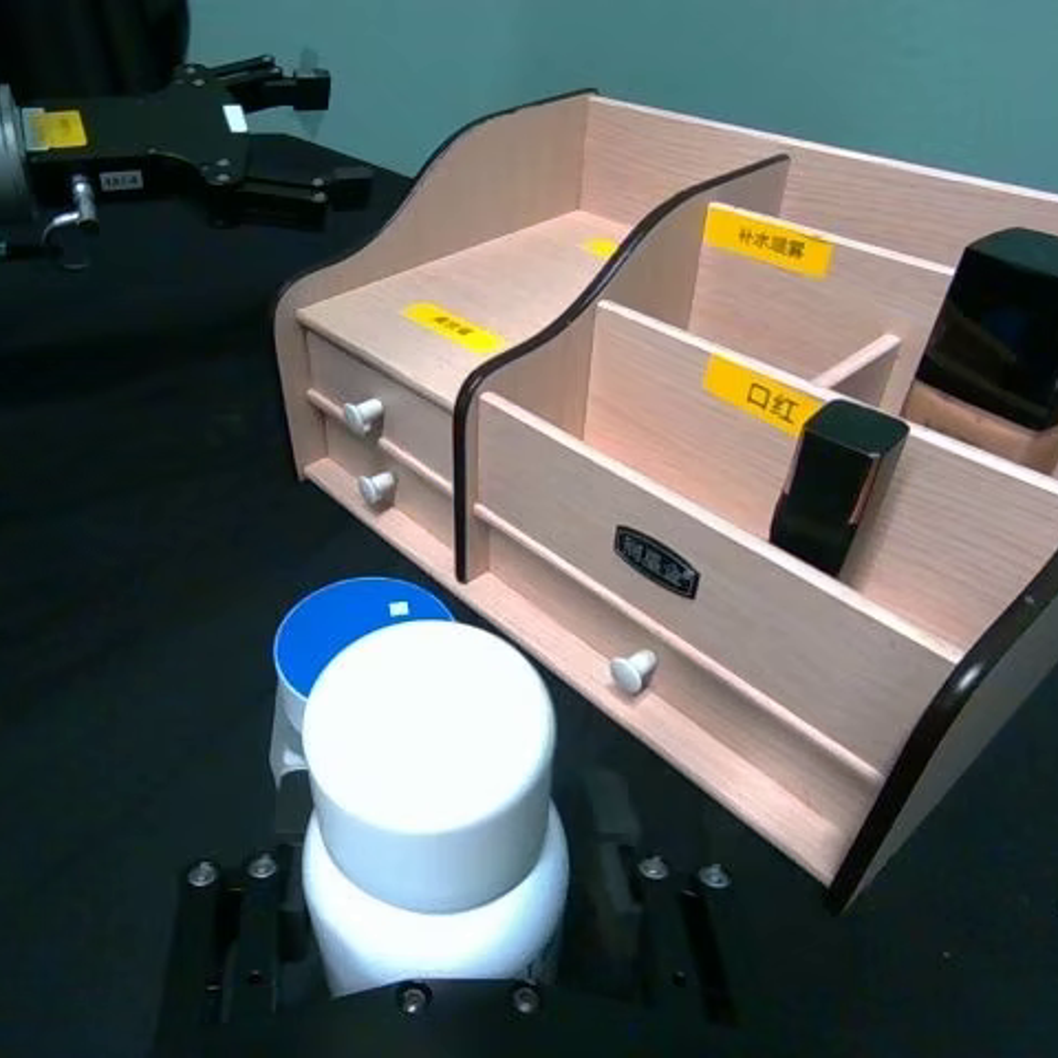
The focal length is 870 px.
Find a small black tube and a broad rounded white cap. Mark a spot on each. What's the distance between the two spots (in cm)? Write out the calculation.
Small black tube: at (834, 488), depth ≈ 21.1 cm
Broad rounded white cap: at (430, 774), depth ≈ 11.3 cm
Offset across the image ≈ 10.9 cm
Depth offset = 21.1 - 11.3 = 9.8 cm
Total distance = √(offset across the image² + depth offset²) = √(10.9² + 9.8²) = 14.7 cm
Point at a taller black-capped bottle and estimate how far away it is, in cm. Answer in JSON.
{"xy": [1010, 333], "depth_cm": 22.4}
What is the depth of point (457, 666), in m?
0.124
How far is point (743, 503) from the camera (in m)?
0.289
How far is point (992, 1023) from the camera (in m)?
0.218
